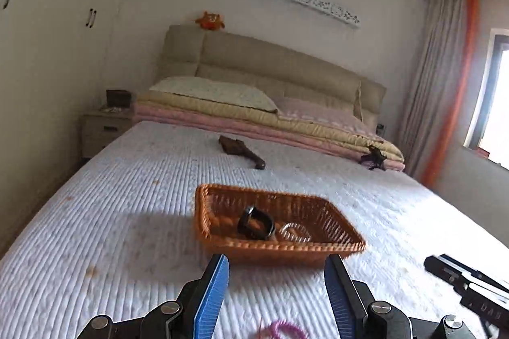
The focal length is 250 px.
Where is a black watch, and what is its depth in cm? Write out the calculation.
Location: (256, 223)
Edges: (240, 216), (273, 234)
Size in the image = √((273 − 240)² + (234 − 216)²) = 38 px
Real size ≈ 6.2 cm
Distance = focal length × real size / size in the image = 250 × 6.2 / 38 = 40.8 cm
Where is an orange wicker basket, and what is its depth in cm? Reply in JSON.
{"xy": [243, 246], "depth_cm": 32.6}
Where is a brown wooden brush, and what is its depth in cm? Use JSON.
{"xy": [240, 150], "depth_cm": 92.4}
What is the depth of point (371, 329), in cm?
6.4
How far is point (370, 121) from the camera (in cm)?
205.7
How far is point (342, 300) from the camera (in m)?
0.078
